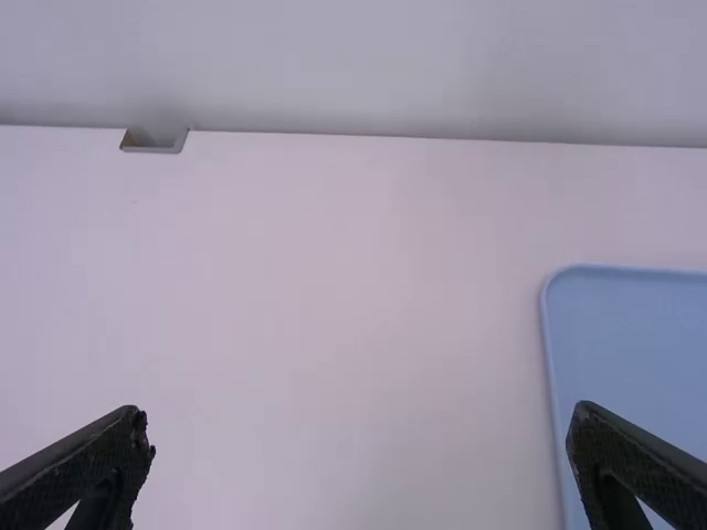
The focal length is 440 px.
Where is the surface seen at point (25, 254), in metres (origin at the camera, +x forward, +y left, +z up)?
(0.369, 0.283, 0.014)

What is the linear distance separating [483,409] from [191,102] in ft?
1.274

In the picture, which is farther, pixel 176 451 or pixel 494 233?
pixel 494 233

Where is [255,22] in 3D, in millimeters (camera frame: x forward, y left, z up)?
(354, 82, 204)

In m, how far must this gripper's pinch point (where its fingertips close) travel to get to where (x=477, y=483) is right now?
0.221

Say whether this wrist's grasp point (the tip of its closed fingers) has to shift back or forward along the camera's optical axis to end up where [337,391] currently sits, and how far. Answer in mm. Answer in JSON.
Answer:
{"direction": "forward", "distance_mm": 211}

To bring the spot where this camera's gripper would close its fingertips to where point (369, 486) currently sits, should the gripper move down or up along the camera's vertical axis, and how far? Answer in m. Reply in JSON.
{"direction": "down", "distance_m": 0.104}

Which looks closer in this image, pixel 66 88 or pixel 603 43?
pixel 603 43

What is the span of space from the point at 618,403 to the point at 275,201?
0.308m

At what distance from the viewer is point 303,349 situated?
12.66 inches

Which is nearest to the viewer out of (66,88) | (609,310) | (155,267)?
(609,310)

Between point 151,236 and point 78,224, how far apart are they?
7.1 centimetres

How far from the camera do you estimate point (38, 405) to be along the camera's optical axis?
0.307m

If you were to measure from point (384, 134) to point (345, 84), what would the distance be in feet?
0.227

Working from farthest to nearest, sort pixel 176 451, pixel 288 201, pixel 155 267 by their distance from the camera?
pixel 288 201
pixel 155 267
pixel 176 451

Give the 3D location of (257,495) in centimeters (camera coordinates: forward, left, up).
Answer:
(27.7, 6.2, -14.5)

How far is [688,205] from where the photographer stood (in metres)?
0.370

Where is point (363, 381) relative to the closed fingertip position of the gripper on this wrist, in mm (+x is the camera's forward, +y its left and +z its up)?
(214, -6, -44)

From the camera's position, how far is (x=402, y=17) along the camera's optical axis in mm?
340

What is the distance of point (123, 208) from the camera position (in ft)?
1.277

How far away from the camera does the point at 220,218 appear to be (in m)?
0.380

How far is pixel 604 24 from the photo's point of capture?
0.330 meters

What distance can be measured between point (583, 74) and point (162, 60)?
1.226ft

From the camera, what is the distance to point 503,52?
0.358 m

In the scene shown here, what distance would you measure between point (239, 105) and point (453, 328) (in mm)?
300

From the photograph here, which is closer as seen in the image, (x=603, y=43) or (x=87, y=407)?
(x=87, y=407)

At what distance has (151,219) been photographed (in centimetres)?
38.3
